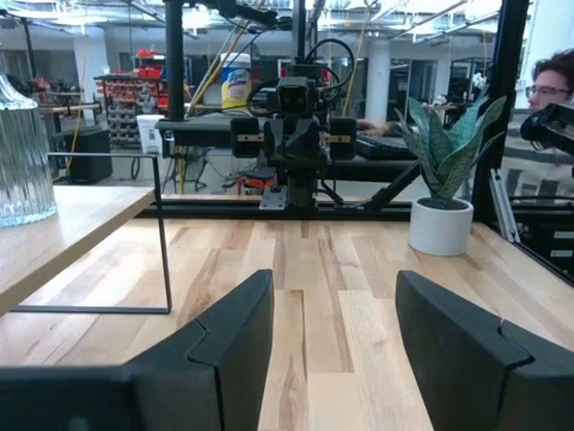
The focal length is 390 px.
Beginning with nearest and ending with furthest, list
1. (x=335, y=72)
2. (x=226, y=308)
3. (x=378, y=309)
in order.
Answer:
(x=226, y=308)
(x=378, y=309)
(x=335, y=72)

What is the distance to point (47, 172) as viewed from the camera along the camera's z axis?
1.085ft

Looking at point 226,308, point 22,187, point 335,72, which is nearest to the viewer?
point 226,308

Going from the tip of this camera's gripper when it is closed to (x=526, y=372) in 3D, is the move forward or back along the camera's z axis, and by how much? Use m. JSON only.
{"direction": "back", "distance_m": 0.055}

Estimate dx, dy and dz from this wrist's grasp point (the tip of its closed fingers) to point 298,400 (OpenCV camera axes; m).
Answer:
(-0.005, 0.128, 0.199)

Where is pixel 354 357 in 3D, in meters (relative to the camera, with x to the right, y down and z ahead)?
(0.064, 0.133, 0.360)

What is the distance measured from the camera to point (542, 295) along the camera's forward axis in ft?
1.56

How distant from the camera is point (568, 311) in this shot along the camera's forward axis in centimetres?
43.7

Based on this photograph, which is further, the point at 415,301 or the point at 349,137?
the point at 349,137

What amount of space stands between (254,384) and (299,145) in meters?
0.47

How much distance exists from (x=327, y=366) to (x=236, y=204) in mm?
494

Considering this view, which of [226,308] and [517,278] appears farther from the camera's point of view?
[517,278]

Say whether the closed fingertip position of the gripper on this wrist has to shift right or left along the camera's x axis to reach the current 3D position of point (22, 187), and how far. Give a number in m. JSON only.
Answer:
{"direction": "left", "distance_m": 0.224}

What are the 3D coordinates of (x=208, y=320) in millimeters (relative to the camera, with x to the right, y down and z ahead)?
(-15, 20, 74)

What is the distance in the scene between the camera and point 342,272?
537 millimetres

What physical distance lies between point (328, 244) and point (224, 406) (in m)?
0.57

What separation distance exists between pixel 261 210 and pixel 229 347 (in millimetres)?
699

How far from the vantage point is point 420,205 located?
636 millimetres

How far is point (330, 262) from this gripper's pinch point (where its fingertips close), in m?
0.46

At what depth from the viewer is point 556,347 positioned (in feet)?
0.20

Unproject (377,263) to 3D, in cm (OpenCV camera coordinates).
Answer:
(13.2, 7.1, 55.9)

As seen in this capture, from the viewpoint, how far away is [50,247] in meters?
0.26

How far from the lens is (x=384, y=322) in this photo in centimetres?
41.6

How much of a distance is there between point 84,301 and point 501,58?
72.2cm

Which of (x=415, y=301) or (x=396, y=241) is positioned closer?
(x=415, y=301)

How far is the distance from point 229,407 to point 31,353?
1.292ft

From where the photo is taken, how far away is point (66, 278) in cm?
52.0
